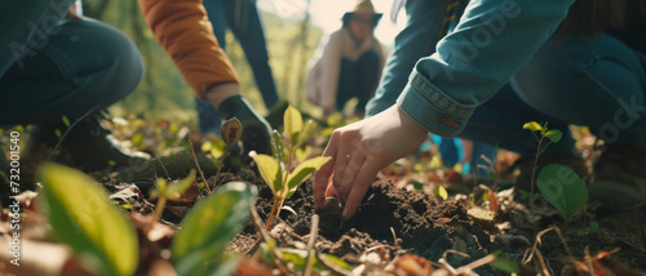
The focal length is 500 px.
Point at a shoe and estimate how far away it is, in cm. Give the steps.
Location: (83, 146)
Edge pixels: (29, 136), (149, 157)
Size in pixels = √((149 - 29)² + (157 - 136)²) = 122 px
Physical size ≈ 27.9 cm
Distance = focal length × physical size / size in pixels = 500 × 27.9 / 122 = 114.3 cm
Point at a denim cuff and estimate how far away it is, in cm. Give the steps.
Location: (433, 107)
Edge pixels: (405, 88), (463, 128)
Size in pixels = √((463 - 405)² + (128 - 88)²) = 70 px
Physical size ≈ 9.7 cm
Distance = focal length × physical size / size in pixels = 500 × 9.7 / 70 = 69.3 cm
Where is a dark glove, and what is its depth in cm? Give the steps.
Location: (250, 124)
Edge pixels: (229, 97), (269, 154)
Size in pixels = √((269 - 229)² + (154 - 97)²) = 70 px
Physical size ≈ 14.6 cm
Distance = focal length × physical size / size in pixels = 500 × 14.6 / 70 = 104.3 cm
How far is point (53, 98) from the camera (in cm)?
108.3
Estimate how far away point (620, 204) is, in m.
0.98
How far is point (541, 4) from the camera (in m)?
0.71
